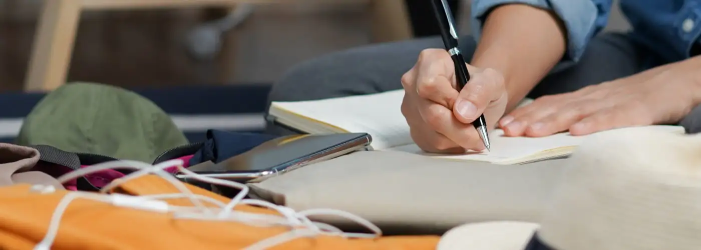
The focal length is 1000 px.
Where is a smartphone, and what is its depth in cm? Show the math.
Pixel: (282, 157)
Edges: (177, 176), (371, 137)
Size in the image = √((371 - 177)² + (176 - 137)²) = 198 px
Physical size ≈ 12.0 cm
Distance from the camera = focal length × physical size / size in the image = 1000 × 12.0 / 198 = 60.6 cm
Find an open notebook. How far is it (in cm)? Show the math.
Pixel: (397, 129)
Edges: (271, 109), (681, 132)
Size in the image = √((681 - 271)² + (132 - 109)²) = 411 px
Physical size ≈ 29.2 cm
Distance from the camera = focal length × physical size / size in the image = 1000 × 29.2 / 411 = 71.0 cm
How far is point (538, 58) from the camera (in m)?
0.775
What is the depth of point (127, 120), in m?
0.765
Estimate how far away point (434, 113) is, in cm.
62.1
